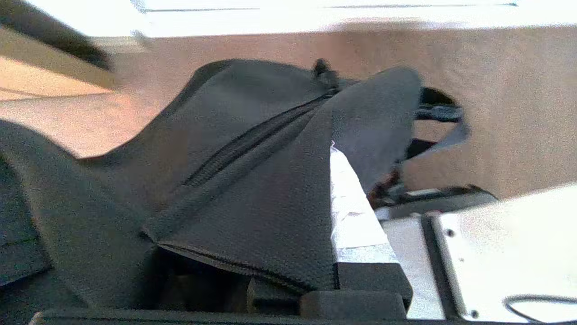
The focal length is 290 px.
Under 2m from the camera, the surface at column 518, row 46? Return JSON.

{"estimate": true}

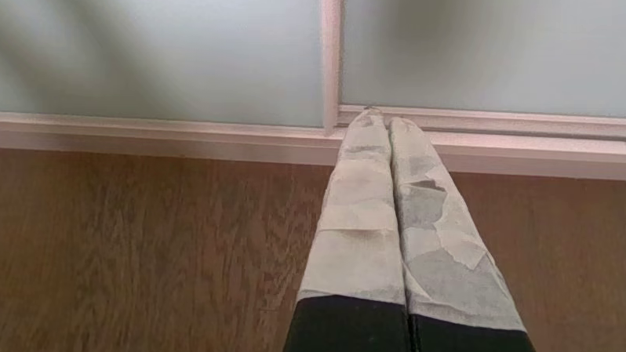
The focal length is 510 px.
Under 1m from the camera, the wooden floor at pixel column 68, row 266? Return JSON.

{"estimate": true}

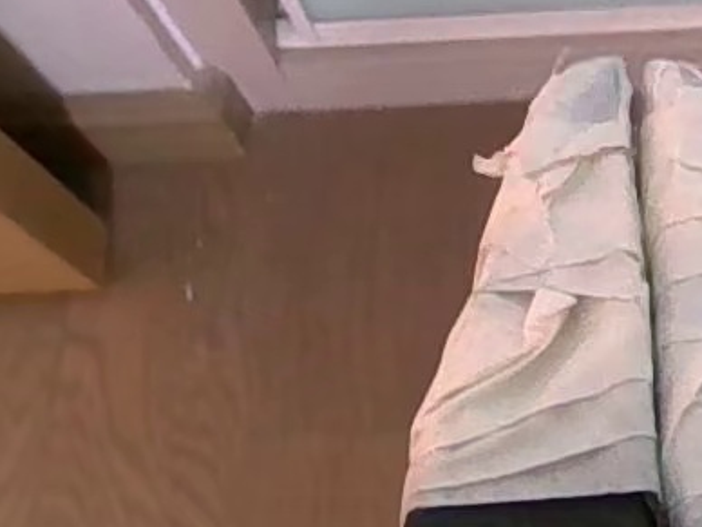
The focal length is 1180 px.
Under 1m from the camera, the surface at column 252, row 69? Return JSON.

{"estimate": true}

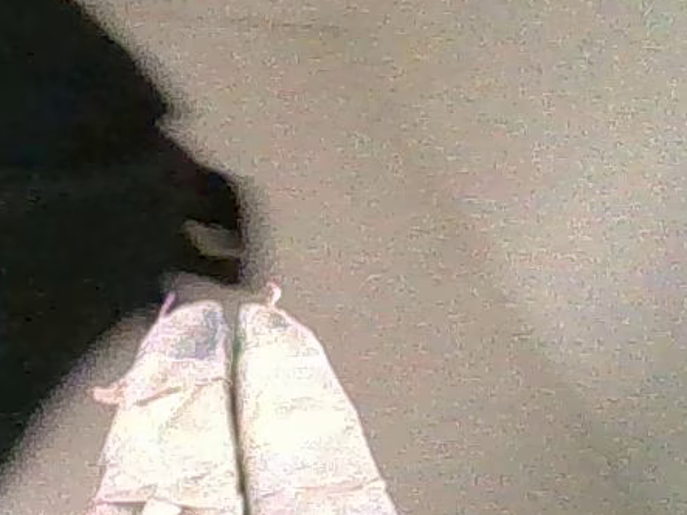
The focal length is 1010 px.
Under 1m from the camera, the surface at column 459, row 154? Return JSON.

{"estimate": true}

